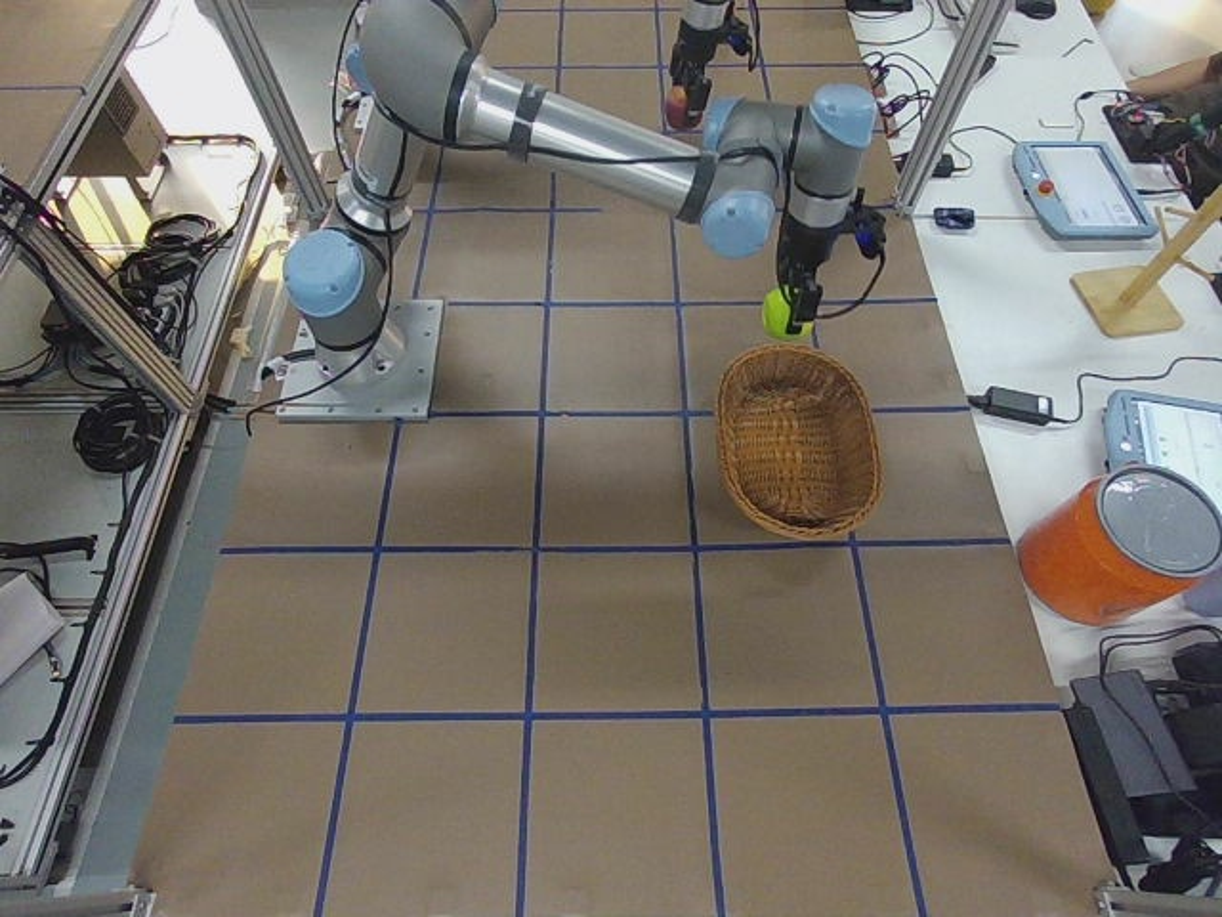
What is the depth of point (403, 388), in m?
1.20
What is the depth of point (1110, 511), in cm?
94.5
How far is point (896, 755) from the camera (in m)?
0.92
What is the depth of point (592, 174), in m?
0.75
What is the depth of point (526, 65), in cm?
166.7
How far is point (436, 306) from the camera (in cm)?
129.1
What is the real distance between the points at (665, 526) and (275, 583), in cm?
58.8
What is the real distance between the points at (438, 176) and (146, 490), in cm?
116.2
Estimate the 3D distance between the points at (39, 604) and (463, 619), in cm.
130.5
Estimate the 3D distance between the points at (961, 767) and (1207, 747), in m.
0.30
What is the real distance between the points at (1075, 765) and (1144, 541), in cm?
30.5
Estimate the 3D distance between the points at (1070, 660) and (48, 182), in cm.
211.2
